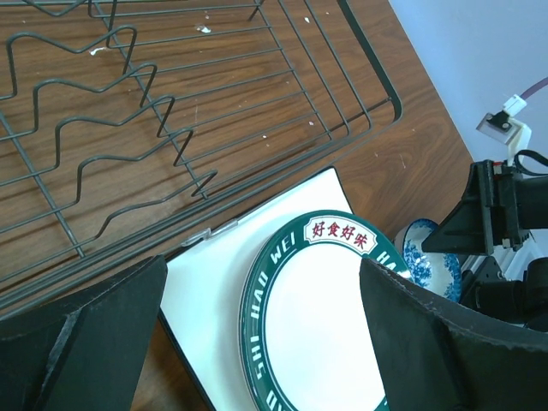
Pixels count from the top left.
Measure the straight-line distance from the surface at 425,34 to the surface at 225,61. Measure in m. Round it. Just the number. 0.52
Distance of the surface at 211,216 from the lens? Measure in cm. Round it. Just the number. 33
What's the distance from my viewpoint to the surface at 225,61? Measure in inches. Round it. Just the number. 15
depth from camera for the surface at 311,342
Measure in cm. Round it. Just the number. 27
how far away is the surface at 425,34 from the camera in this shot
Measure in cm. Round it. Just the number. 69
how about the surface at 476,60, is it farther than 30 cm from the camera yes
